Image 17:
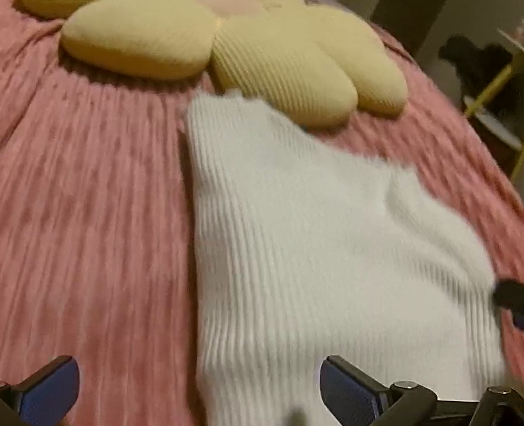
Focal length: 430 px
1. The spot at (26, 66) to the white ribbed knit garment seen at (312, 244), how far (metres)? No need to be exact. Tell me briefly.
~0.31 metres
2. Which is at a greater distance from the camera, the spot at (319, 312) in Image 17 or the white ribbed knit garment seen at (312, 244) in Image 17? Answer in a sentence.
The white ribbed knit garment seen at (312, 244) in Image 17 is farther.
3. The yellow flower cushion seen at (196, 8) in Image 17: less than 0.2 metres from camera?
No
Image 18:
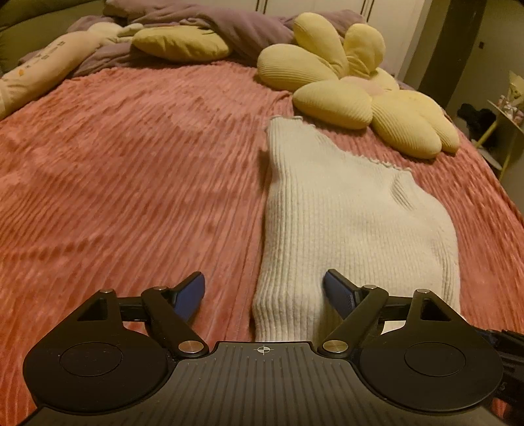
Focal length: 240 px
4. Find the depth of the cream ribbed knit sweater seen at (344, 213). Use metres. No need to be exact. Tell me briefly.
Maybe 0.20 metres.
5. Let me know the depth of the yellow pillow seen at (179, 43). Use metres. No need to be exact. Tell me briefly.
Depth: 0.49 metres.
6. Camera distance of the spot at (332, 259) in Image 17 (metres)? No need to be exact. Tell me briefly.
About 0.24 metres.
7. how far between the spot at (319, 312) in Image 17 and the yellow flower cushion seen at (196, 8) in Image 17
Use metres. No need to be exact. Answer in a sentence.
The distance is about 0.37 metres.
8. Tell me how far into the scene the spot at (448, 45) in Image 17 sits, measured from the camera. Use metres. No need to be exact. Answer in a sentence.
The spot at (448, 45) in Image 17 sits about 2.15 metres away.
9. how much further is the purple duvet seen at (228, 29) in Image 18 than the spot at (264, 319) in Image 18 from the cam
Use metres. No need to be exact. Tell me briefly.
Close to 0.38 metres.
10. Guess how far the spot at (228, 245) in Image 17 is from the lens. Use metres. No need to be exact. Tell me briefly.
Looks like 0.22 metres.
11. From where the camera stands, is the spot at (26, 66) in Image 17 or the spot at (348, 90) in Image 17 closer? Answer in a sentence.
The spot at (26, 66) in Image 17 is closer.
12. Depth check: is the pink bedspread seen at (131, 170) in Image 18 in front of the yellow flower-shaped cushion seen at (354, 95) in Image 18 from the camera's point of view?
Yes
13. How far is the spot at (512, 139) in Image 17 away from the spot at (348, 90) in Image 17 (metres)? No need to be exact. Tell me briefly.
Just about 1.88 metres.
